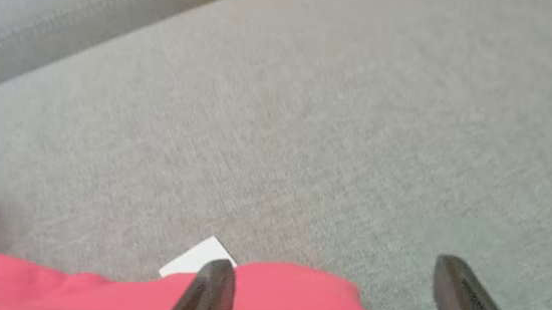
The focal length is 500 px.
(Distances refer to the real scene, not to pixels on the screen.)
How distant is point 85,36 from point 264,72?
29.7 centimetres

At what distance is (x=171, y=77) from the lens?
29.3 cm

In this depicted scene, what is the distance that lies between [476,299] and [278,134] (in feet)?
0.502

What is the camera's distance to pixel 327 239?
7.31 inches

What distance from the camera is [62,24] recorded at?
50.2cm

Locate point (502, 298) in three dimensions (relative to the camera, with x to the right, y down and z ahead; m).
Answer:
(0.076, 0.048, 0.154)

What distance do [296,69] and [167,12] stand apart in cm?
30.0

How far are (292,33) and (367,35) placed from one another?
0.045 meters

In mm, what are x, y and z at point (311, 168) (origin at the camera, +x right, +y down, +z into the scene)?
(15, 6, 214)

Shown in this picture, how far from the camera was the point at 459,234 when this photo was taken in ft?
0.574

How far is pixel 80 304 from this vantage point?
0.492ft

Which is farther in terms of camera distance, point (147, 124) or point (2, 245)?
point (147, 124)

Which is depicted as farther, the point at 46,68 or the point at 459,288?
the point at 46,68

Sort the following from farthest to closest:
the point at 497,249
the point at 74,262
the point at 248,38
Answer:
the point at 248,38
the point at 74,262
the point at 497,249

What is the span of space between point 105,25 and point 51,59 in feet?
0.196

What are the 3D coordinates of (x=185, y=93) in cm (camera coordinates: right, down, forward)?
(-4.7, -3.1, 27.5)

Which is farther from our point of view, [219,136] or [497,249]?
[219,136]

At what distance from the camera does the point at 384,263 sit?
0.567 feet

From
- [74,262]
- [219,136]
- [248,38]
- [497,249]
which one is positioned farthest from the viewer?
[248,38]

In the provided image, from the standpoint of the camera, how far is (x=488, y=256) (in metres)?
0.166

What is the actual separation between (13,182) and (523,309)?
0.236 metres

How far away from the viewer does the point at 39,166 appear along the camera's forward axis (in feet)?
0.849

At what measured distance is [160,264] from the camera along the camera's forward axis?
0.195 metres
